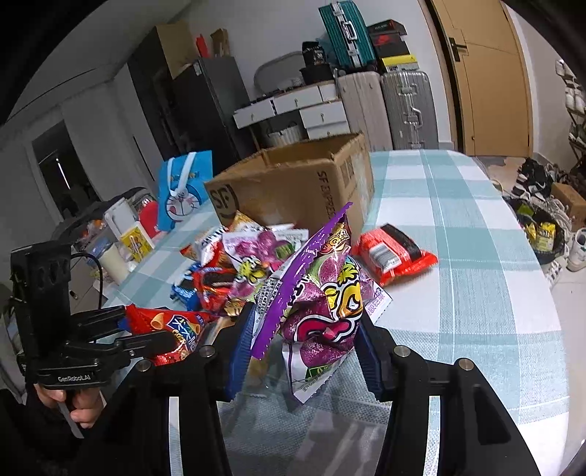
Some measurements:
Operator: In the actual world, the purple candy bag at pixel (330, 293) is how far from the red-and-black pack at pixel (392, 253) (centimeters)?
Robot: That's roughly 13.0 cm.
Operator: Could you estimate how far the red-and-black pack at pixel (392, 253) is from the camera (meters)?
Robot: The depth is 0.215 m.
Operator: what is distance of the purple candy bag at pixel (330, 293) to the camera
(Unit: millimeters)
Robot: Its depth is about 111 mm.
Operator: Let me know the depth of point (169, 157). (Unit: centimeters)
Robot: The depth is 262.6 cm.
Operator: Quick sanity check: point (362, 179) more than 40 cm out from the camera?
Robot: nope
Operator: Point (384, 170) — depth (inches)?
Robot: Depth: 17.8 in.
